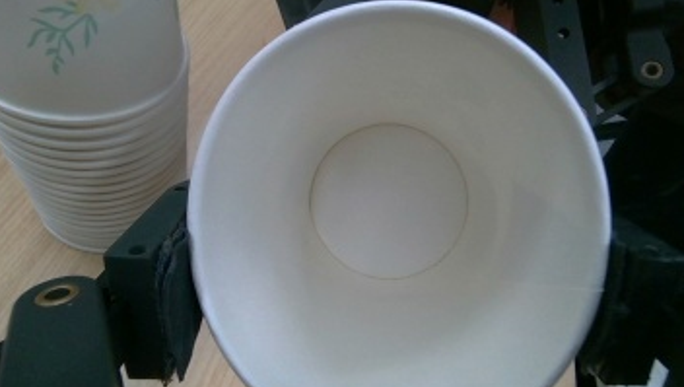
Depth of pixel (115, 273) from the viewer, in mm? 66 mm.
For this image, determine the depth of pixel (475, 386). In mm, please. 78 mm.
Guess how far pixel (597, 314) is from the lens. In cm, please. 7.7 cm.
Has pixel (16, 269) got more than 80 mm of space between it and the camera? Yes.
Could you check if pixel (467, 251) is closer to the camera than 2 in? No.
